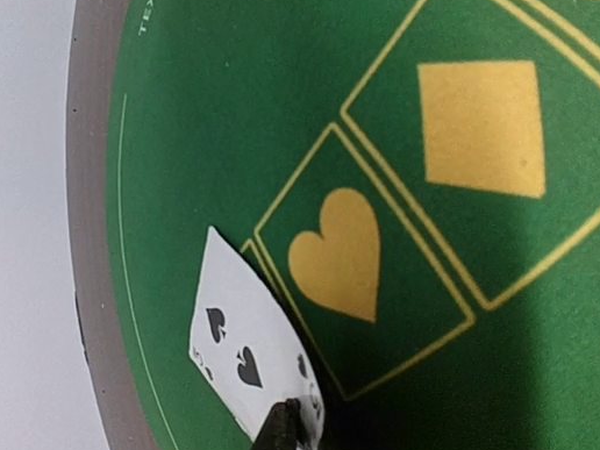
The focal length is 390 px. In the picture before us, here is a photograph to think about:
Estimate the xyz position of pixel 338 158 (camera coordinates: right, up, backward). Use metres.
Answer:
(0.009, 0.015, -0.090)

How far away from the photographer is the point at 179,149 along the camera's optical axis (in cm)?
15.2

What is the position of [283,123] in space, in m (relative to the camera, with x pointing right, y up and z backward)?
(-0.005, 0.028, -0.104)

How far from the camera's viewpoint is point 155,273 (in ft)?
0.584

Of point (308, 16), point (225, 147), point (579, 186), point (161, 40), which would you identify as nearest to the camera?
point (579, 186)

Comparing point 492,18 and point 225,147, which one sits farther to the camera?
point 225,147

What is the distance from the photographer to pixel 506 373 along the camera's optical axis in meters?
0.062

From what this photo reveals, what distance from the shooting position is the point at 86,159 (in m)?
0.302

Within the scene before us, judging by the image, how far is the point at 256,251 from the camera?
0.116m

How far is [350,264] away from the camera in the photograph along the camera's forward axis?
8.9cm

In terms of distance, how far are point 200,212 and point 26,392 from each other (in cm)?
36.5

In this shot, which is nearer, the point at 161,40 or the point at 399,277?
the point at 399,277

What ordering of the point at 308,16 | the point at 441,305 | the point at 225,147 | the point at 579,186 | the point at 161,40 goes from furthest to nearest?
1. the point at 161,40
2. the point at 225,147
3. the point at 308,16
4. the point at 441,305
5. the point at 579,186

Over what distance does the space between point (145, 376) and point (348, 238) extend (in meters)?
0.175

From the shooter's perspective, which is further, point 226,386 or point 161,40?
point 161,40

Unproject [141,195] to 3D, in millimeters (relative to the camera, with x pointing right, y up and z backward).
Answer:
(-81, 15, -188)

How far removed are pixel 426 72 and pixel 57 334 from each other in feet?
1.444

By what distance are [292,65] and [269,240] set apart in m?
0.049

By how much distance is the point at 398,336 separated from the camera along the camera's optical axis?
8.0 cm

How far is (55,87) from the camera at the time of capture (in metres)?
0.409

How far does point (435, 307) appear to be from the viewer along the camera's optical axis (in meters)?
0.073

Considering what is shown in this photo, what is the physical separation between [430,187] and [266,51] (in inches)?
2.63

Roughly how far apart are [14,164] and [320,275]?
436 mm
